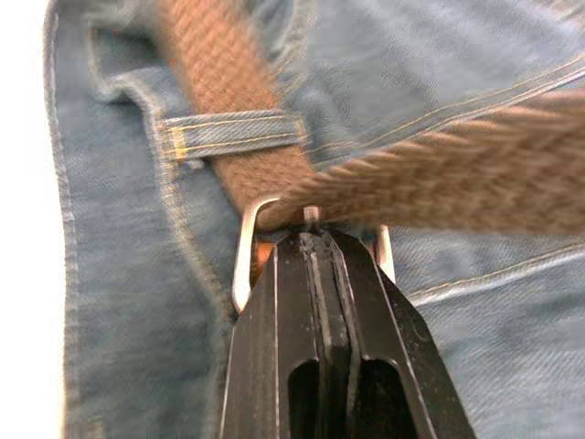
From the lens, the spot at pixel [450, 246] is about 107 millimetres away.
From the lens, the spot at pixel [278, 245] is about 75 millimetres away.
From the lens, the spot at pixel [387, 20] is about 180 millimetres away.
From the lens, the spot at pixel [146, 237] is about 120 millimetres away.
